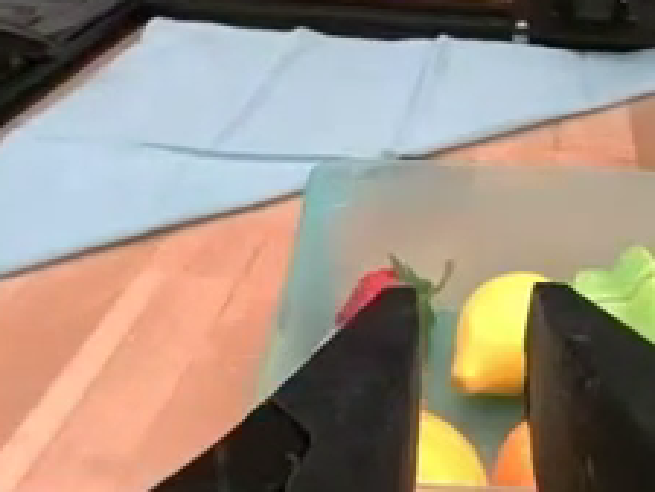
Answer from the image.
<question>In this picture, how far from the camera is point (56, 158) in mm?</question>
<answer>536 millimeters</answer>
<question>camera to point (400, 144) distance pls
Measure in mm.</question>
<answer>555 millimeters</answer>
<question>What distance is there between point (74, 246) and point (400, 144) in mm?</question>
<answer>200 millimeters</answer>
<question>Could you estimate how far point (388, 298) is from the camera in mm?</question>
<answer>98 millimeters</answer>
